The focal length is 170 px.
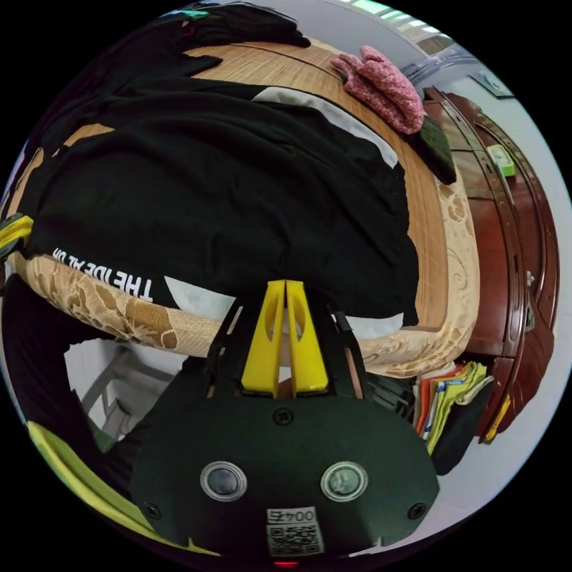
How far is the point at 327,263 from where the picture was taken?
0.21m

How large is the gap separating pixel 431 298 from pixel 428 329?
0.09 m

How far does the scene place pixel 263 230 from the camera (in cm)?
19.5

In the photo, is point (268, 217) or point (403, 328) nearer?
point (268, 217)

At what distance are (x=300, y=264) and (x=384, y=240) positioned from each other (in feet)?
0.56

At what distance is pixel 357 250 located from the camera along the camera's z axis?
9.33 inches

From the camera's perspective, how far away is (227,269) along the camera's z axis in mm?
184

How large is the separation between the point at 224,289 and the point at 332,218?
0.18 meters

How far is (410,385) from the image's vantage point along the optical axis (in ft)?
1.55

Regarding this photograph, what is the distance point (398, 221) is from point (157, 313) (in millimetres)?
439

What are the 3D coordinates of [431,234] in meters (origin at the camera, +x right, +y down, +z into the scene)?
(0.461, -0.176, 0.393)

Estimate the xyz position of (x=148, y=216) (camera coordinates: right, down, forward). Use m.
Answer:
(-0.169, -0.088, 0.146)

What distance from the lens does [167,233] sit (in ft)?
0.52

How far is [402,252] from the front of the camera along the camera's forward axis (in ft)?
0.91

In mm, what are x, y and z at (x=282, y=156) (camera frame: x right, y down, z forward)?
(-7, -174, 176)

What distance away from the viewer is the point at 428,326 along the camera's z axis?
36.8 cm

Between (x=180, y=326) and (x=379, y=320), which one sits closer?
(x=180, y=326)

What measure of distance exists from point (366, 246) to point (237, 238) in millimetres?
196

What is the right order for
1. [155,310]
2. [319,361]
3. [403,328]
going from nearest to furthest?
1. [319,361]
2. [155,310]
3. [403,328]

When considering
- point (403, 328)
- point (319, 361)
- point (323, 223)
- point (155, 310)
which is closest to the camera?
point (319, 361)

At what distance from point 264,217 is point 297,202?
0.177ft

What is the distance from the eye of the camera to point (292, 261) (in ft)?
0.66
